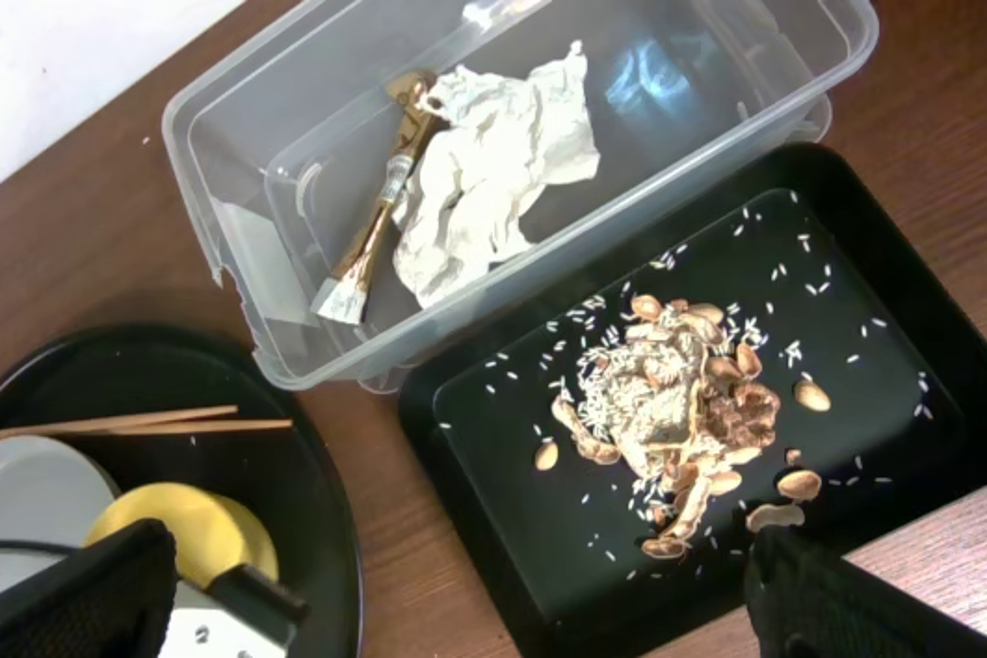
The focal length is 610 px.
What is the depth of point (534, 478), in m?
0.359
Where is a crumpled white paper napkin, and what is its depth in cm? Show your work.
Location: (491, 168)
Endpoints: (408, 193), (599, 153)
Apparent span = sqrt((599 - 408)^2 + (193 - 153)^2) = 195 px
Actual span: about 11.7 cm
Depth = focal length * actual span / apparent span = 610 * 11.7 / 195 = 36.6 cm
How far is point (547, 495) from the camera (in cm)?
35.6
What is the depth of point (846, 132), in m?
0.343
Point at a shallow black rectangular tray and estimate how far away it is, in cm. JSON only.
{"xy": [909, 354], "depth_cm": 31.9}
